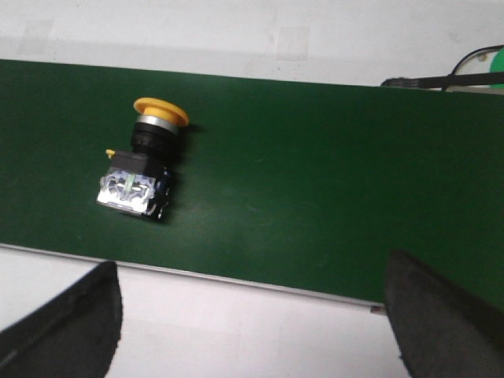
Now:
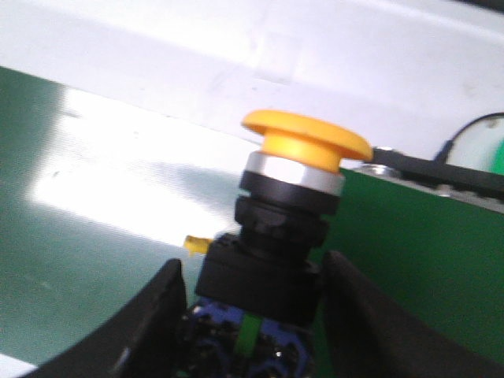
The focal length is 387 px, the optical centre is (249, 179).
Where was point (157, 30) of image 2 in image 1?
[195, 42]
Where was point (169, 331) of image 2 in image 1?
on the gripper
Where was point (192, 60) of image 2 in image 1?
[225, 58]
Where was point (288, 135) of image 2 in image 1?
moved
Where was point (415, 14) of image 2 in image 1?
out of view
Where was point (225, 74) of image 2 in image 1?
[253, 63]
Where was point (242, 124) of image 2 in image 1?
moved
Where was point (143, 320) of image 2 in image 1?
on the gripper
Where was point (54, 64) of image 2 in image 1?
hidden
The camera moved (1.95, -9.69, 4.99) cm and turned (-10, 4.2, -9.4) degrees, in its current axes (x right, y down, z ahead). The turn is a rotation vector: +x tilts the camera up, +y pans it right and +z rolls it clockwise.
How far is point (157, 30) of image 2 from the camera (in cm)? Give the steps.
Same point in image 1: (195, 42)
Lens distortion: small
Without the rotation = (195, 42) rotated by (10, -4.2, 9.4) degrees = (191, -52)
Parallax in y = -52 - 30 = -82 px
Pixels from centre = -52 - 179 = -231 px
Depth = (focal length * move down - pixels from centre * move ahead) / parallax = (387 * (-9.69) - (-231) * 4.99) / (-82) = (-3750.03 - (-1152.69)) / (-82) = -2597.34 / (-82) = 31.7 cm
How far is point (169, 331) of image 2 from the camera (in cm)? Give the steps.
Same point in image 1: it moves with the camera, so can't triangulate
Depth ~ 7.5 cm
